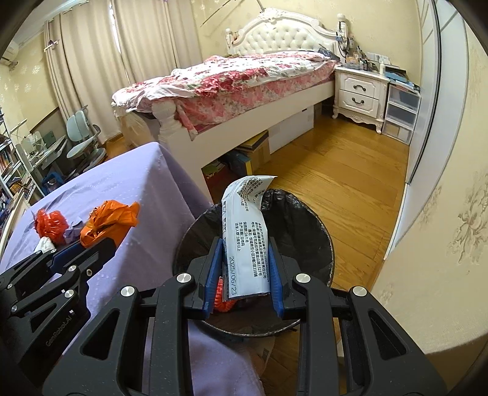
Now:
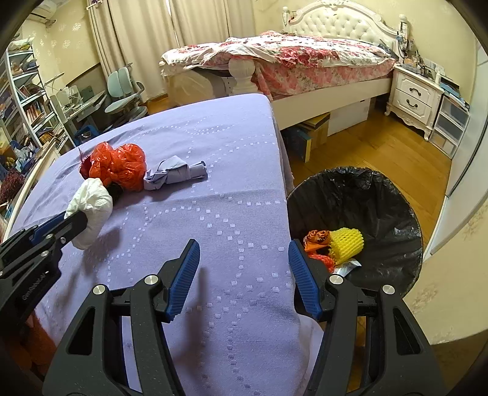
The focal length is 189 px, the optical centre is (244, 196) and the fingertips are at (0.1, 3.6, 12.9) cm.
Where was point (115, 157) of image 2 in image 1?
[45, 222]
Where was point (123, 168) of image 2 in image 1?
[50, 231]
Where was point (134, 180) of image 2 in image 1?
[58, 239]
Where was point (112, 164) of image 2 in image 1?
[45, 227]
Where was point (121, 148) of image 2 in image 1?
[49, 215]
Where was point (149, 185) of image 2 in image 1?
[69, 240]
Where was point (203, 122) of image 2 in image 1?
[108, 180]
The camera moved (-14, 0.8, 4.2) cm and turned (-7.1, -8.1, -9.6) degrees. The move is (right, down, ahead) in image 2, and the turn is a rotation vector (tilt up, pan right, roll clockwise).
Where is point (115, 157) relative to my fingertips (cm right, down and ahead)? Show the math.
Same point in image 1: (45, 222)
Lens distortion: too large to triangulate
Depth by eye ~ 16.1 cm
Right of the camera ~ -13.6 cm
Down from the camera ~ -4.2 cm
Offset = (right, down, depth) - fingertips = (-13.6, -4.2, 16.1) - (0.1, 3.6, 12.9) = (-13.7, -7.8, 3.2) cm
If I closed now, would that point be between the fingertips? no
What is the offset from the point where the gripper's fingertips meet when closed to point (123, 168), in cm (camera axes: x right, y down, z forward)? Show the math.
Same point in image 1: (50, 231)
Lens distortion: too large to triangulate
Depth by eye ~ 16.4 cm
Right of the camera ~ -12.5 cm
Down from the camera ~ -2.9 cm
Offset = (right, down, depth) - fingertips = (-12.5, -2.9, 16.4) - (0.1, 3.6, 12.9) = (-12.6, -6.5, 3.5) cm
If I closed now, would that point be between the fingertips? no
